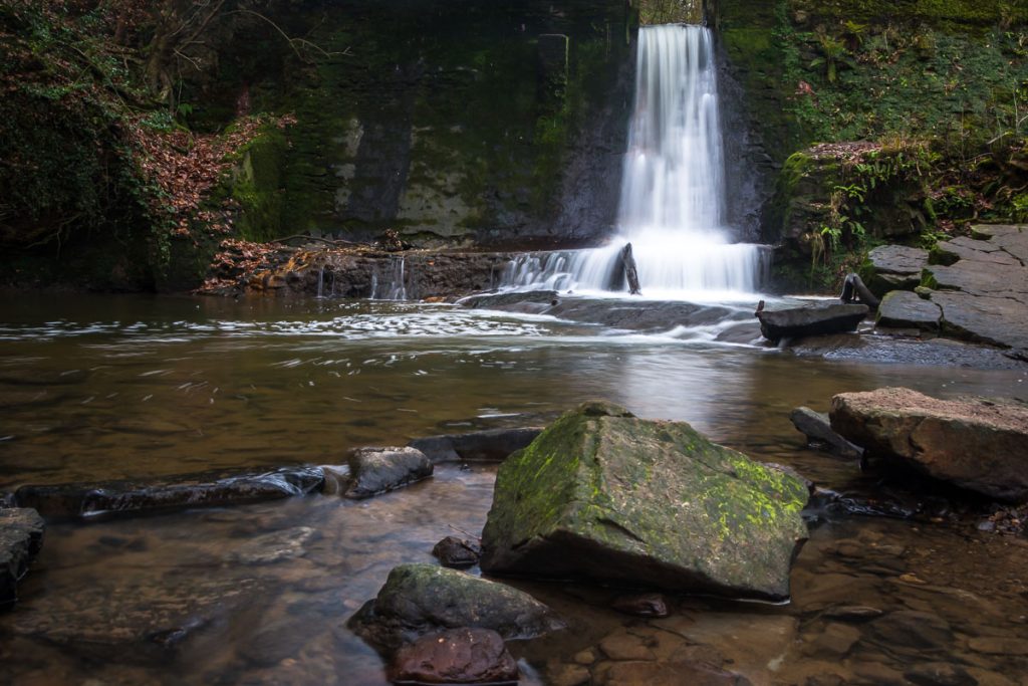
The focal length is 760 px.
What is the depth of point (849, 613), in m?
2.320
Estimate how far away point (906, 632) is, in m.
2.209
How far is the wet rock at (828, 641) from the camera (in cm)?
216.2
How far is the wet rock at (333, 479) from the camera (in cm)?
343.9
